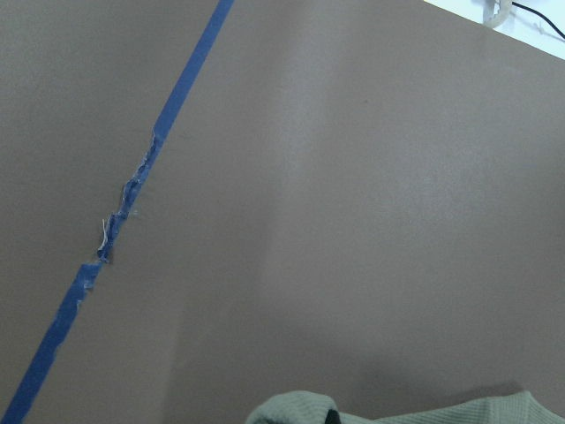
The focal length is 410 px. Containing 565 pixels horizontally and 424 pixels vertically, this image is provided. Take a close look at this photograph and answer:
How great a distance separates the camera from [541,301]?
10.68 inches

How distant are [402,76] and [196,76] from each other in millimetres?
152

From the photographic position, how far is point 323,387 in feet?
0.755

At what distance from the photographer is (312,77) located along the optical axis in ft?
0.969

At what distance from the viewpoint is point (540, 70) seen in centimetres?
33.8

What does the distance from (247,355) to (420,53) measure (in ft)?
0.846

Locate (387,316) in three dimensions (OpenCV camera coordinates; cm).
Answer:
(6.4, 6.2, 24.9)

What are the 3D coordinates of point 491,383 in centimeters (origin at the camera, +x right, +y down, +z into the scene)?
(12.6, 10.2, 24.8)

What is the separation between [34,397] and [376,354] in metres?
0.183

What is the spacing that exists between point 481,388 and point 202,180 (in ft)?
0.692

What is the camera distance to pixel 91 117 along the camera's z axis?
0.256 metres

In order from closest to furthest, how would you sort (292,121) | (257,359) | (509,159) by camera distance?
(257,359)
(292,121)
(509,159)

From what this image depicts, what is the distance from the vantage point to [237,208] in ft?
0.835

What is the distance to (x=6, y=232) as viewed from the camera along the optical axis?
0.226 m

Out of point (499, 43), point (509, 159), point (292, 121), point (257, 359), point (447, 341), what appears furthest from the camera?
point (499, 43)

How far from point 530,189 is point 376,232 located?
0.417 ft

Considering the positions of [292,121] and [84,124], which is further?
[292,121]

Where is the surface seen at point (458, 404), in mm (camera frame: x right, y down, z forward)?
(103, 111, 241)

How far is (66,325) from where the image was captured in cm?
21.7

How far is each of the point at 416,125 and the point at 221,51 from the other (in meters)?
0.149

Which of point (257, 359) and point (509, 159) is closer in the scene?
point (257, 359)

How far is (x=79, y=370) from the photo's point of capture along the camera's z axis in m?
0.211

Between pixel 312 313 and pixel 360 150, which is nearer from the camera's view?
pixel 312 313
